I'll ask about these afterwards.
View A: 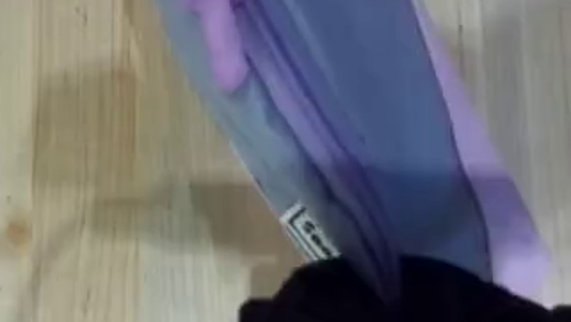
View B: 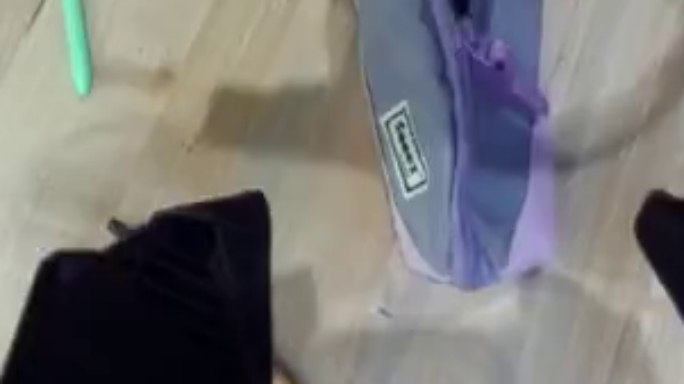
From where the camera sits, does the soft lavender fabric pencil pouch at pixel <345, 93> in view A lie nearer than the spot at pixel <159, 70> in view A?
Yes.
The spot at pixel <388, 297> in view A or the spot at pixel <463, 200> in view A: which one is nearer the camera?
spot at pixel <388, 297> in view A
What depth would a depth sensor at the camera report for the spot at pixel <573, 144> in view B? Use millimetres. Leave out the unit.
421
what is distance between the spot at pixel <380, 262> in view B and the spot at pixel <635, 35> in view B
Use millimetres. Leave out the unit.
176
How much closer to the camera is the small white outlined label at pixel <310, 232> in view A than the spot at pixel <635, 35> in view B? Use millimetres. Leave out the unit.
248
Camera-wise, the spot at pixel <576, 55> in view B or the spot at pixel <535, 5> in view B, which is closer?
spot at pixel <535, 5> in view B
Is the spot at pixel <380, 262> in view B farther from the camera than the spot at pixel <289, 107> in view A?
Yes.
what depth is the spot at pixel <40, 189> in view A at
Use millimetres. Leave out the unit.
269
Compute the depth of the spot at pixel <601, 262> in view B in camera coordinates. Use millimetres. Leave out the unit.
406
